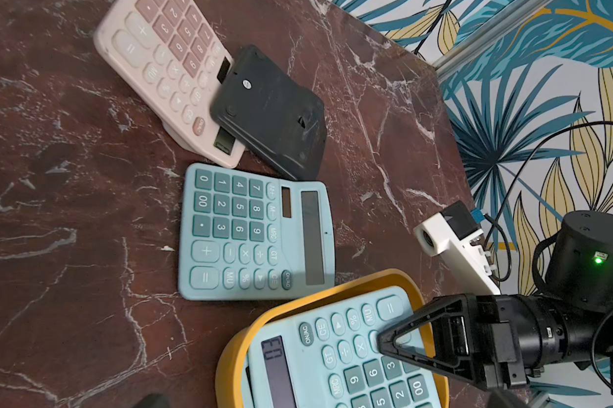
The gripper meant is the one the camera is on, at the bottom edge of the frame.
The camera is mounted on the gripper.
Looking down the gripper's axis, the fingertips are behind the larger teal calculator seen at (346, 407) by 11 cm.
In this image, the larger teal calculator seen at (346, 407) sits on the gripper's right.
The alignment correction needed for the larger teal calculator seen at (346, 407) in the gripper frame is 2 cm right and 16 cm down.
